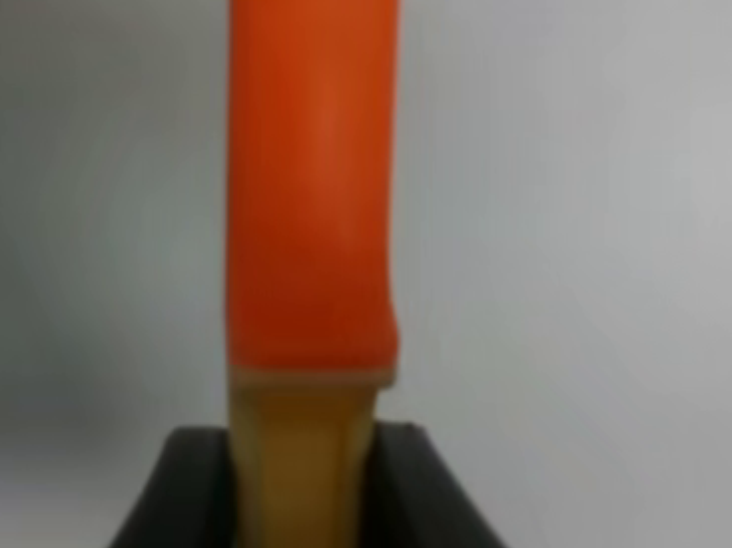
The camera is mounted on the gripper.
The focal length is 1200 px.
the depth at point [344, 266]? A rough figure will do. 96mm
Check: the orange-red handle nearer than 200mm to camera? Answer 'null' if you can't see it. yes
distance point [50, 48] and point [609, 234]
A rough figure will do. 107mm
